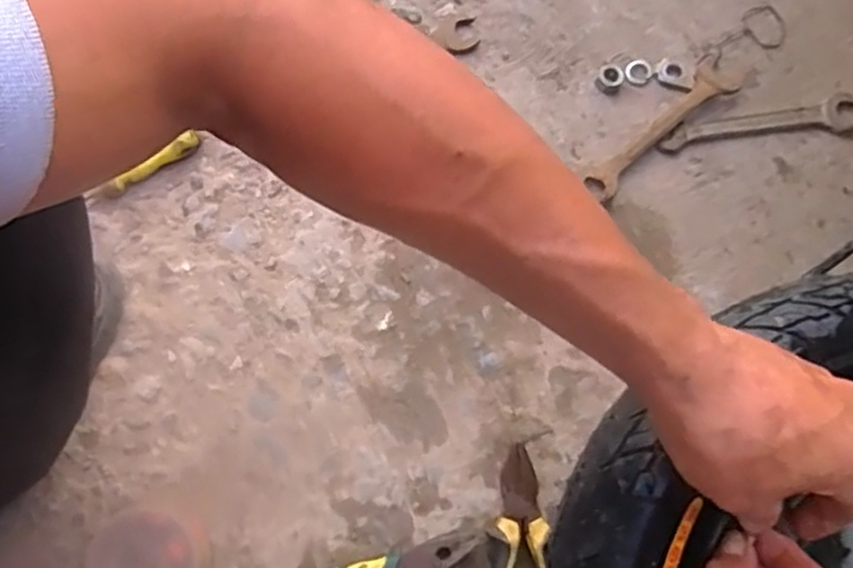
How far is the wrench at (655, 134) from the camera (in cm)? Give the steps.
Edge pixels: (591, 193), (728, 71)
Actual span across the view ≈ 17.2 cm
Span in pixels = √((728 − 591)² + (193 − 71)²) = 183 px
Focal length ≈ 710 px
Distance from the camera = focal length × actual span ÷ span in pixels = 710 × 17.2 ÷ 183 = 66.7 cm
